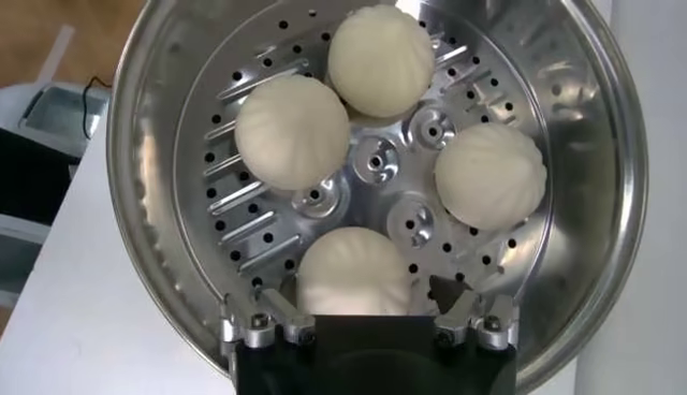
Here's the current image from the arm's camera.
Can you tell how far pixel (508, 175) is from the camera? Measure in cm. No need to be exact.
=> around 22 centimeters
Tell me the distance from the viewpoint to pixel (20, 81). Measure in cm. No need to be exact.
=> around 114 centimeters
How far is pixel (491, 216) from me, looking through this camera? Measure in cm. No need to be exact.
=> around 23 centimeters
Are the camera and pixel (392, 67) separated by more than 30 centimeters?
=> nope
